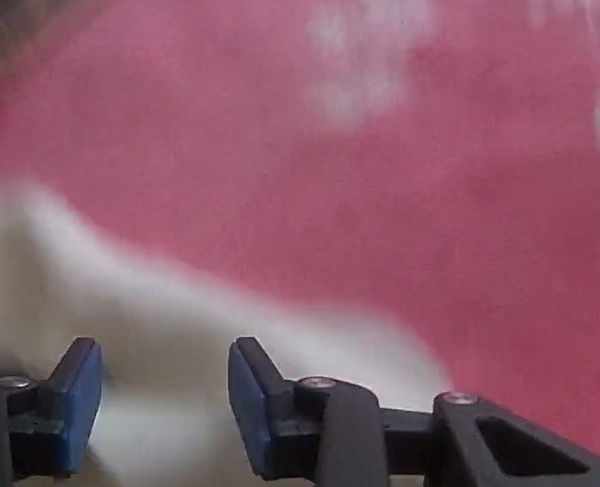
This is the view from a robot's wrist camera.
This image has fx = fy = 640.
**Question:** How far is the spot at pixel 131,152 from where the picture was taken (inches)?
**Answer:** 13.2 in

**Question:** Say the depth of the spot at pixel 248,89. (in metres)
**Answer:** 0.332 m

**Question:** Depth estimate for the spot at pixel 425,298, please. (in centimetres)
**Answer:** 20.6 cm

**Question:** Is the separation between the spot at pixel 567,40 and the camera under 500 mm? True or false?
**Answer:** true

